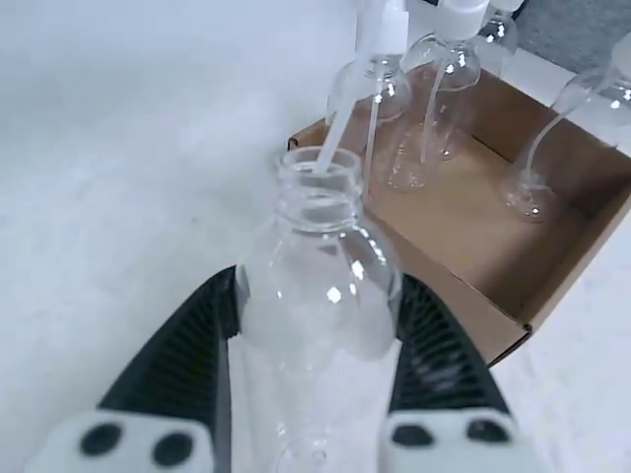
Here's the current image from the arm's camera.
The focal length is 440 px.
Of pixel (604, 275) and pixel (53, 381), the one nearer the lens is pixel (53, 381).
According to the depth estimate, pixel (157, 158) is 12.5 inches from the camera.
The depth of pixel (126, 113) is 13.5 inches.
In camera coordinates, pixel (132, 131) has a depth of 13.0 inches.
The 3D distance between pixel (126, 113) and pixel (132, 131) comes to 0.9 inches.
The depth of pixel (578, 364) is 10.4 inches.
